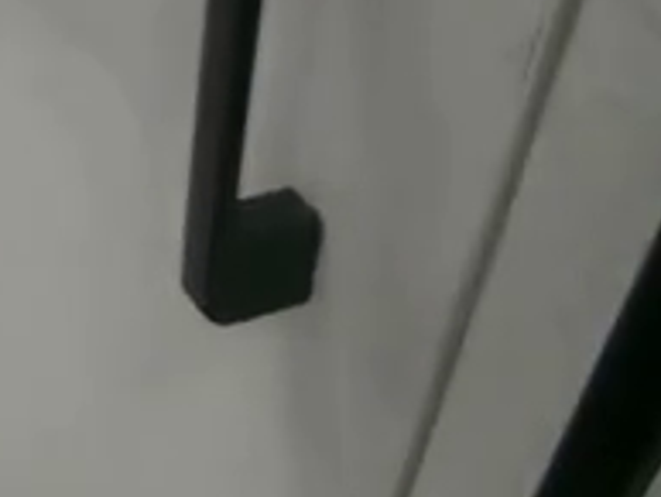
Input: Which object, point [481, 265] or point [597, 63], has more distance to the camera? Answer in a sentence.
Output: Measured from the camera, the farther of point [481, 265] and point [597, 63] is point [481, 265].
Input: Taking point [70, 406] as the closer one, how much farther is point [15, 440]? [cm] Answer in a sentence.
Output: From the camera, point [15, 440] is more distant than point [70, 406] by 6.2 cm.
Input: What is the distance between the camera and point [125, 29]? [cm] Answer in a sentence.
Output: The z-distance from the camera to point [125, 29] is 22.9 cm.
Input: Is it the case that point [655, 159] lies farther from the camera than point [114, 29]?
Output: no
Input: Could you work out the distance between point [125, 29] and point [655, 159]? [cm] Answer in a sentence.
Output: The straight-line distance between point [125, 29] and point [655, 159] is 12.6 cm.
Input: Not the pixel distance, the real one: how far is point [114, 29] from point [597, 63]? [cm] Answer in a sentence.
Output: The vector from point [114, 29] to point [597, 63] has a length of 12.3 cm.
